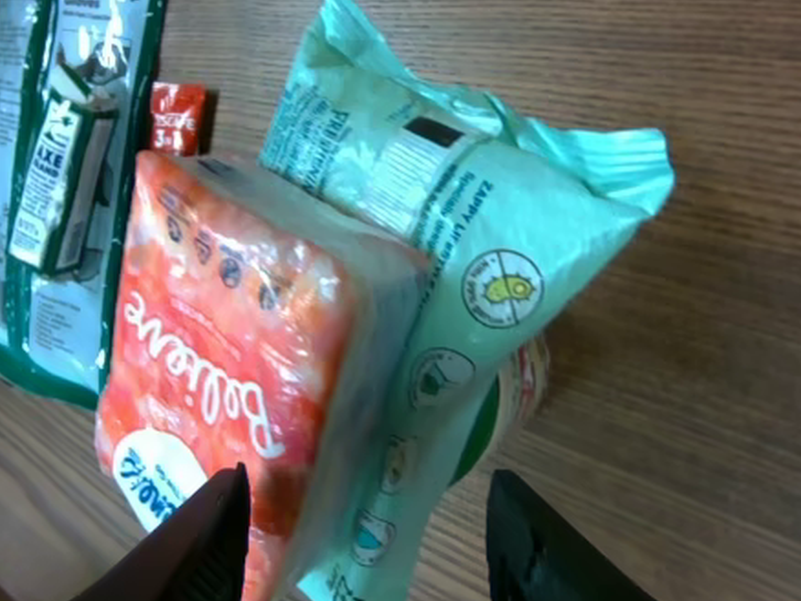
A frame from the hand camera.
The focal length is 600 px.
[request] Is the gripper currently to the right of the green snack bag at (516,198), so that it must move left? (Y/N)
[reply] N
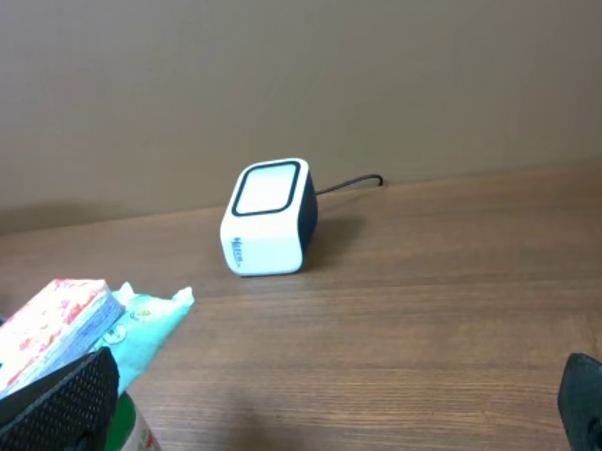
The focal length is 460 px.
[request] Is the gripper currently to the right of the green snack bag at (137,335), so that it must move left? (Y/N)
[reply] Y
